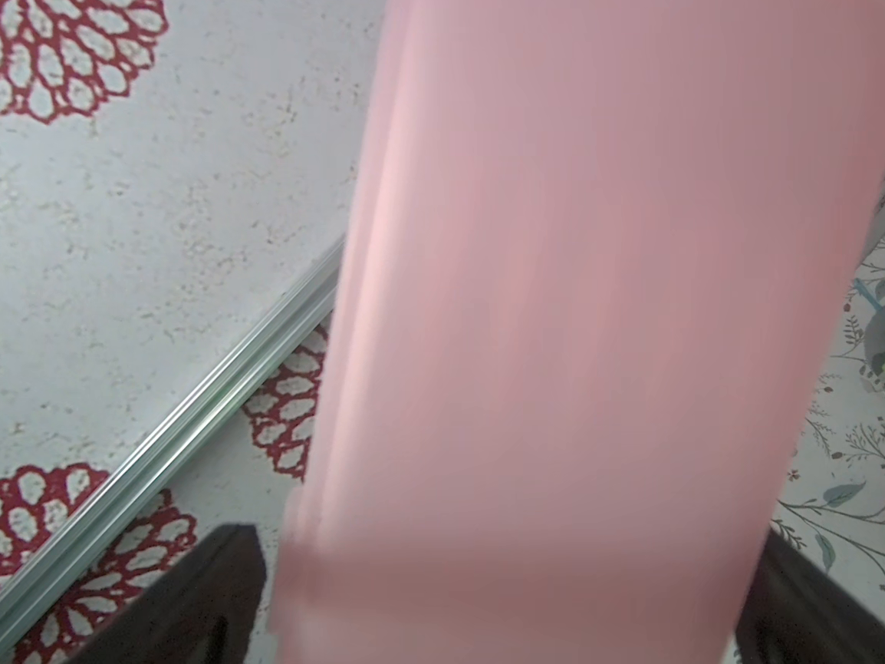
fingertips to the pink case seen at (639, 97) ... 3 inches
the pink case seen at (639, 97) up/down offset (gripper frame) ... up by 3 inches
